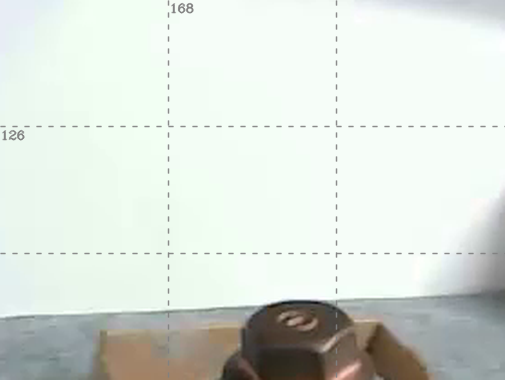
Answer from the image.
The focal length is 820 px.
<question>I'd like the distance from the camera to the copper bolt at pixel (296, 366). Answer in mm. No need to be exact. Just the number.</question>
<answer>112</answer>
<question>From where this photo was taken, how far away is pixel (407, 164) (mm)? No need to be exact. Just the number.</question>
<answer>570</answer>
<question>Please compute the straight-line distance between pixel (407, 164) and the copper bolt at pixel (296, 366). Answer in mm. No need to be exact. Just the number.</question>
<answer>471</answer>
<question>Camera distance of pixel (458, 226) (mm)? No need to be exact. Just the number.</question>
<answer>613</answer>
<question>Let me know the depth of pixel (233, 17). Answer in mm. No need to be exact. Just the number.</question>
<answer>479</answer>
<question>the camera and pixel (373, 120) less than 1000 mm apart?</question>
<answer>yes</answer>
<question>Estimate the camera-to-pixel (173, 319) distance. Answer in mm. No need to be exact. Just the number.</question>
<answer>528</answer>
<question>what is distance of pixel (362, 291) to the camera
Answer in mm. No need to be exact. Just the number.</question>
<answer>599</answer>
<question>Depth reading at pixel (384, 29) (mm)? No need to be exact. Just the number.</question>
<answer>519</answer>
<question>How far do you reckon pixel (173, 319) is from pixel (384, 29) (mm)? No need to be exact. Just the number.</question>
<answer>227</answer>
